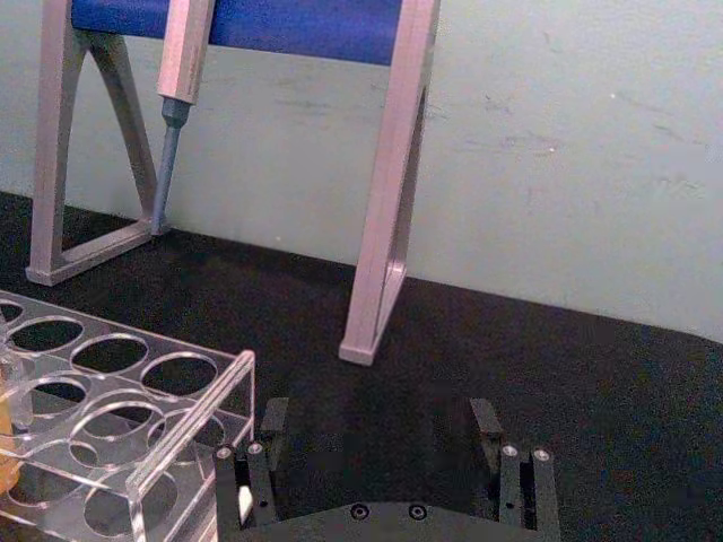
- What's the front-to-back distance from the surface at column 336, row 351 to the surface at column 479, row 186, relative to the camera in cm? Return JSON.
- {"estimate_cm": 9.7}
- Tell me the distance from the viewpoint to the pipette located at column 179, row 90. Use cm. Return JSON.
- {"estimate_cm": 30.1}
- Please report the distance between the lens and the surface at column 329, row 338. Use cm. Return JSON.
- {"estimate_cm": 35.4}
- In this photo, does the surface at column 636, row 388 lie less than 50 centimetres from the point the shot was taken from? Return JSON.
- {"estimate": true}
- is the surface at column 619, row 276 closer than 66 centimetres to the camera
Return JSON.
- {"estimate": true}
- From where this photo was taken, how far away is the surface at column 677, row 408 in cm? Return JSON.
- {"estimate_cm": 32.8}
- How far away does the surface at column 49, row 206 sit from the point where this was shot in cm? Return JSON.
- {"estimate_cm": 36.3}
